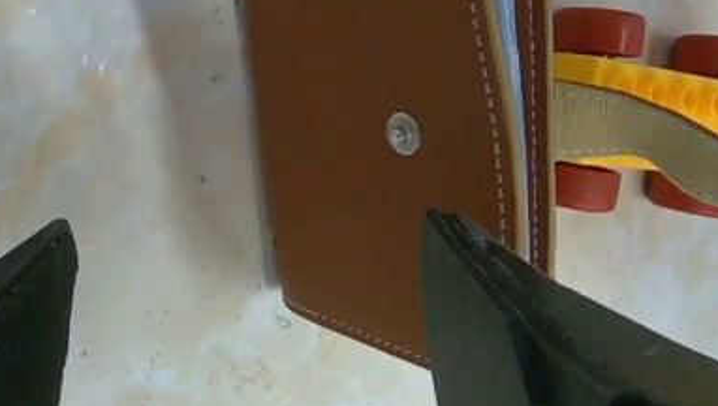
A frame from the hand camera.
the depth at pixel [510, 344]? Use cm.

About 10.5 cm.

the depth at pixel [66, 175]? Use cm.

About 18.4 cm.

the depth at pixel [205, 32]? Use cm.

About 19.7 cm.

